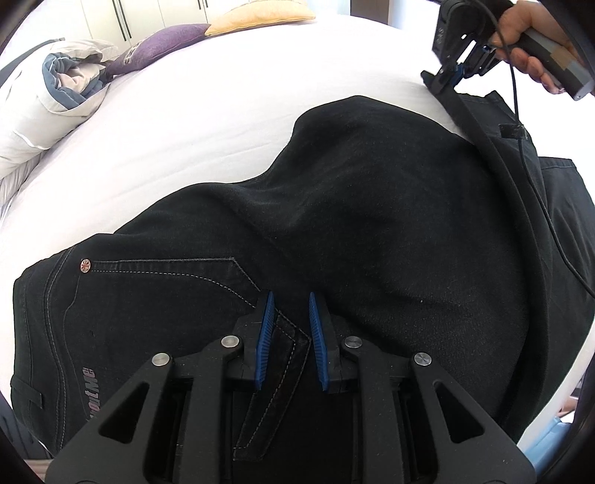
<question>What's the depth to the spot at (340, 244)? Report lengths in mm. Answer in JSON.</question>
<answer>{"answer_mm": 112}</answer>
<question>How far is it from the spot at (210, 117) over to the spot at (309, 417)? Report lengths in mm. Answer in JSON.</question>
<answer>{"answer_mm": 291}</answer>
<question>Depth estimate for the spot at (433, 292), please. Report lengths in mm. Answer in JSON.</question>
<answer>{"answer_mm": 101}</answer>
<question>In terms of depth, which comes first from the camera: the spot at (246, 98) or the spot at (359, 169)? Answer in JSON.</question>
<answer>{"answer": "spot at (359, 169)"}</answer>
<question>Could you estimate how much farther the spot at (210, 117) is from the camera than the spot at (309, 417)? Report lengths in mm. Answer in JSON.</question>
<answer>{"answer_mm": 132}</answer>
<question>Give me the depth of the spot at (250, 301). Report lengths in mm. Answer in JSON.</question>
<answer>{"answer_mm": 121}</answer>
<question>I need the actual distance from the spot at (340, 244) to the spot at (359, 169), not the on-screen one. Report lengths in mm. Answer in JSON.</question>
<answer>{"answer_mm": 42}</answer>
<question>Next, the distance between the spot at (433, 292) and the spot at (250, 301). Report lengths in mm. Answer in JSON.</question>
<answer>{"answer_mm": 96}</answer>
